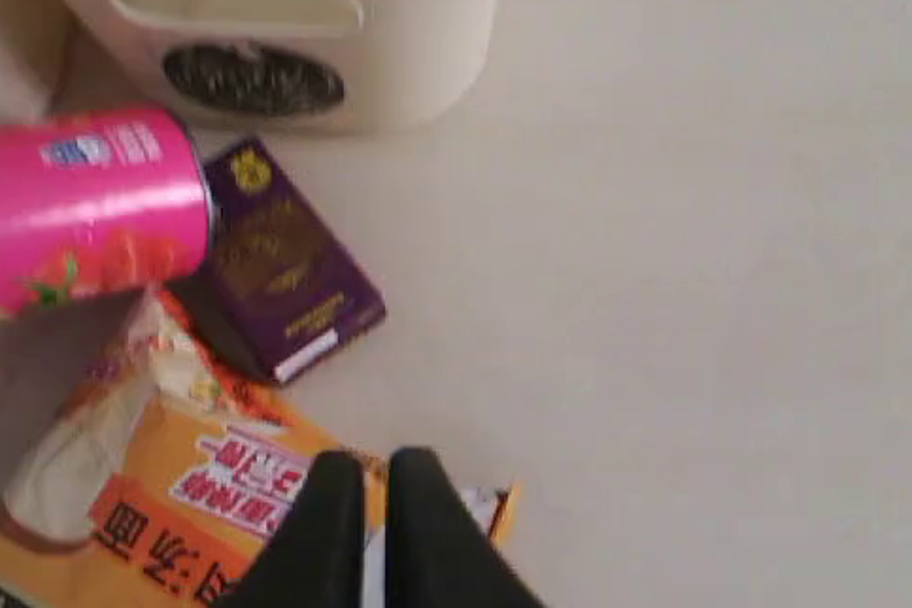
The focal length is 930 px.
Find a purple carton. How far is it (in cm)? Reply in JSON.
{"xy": [282, 261], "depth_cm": 34.5}
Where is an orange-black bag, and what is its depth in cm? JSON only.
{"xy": [140, 554], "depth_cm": 29.8}
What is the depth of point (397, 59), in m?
0.32
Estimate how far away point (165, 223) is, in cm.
32.3
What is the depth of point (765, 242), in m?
0.36
